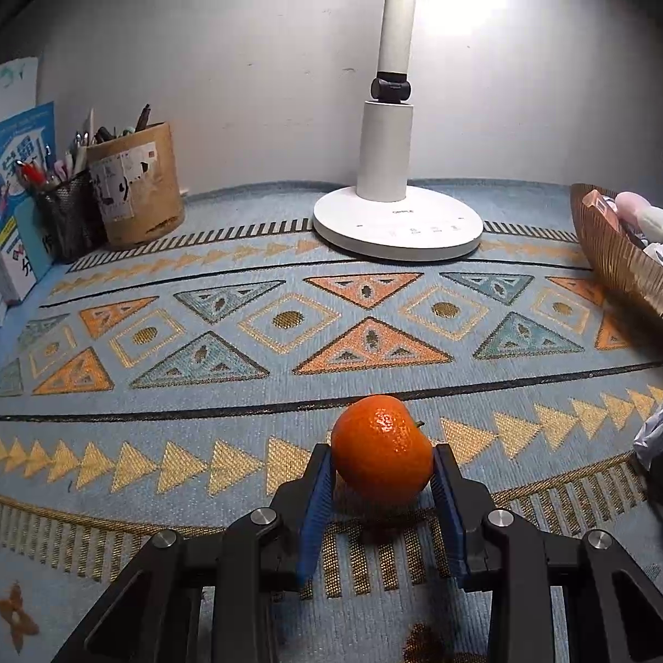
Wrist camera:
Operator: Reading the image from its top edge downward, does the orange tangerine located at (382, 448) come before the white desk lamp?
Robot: no
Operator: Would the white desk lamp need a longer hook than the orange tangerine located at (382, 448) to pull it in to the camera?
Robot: yes
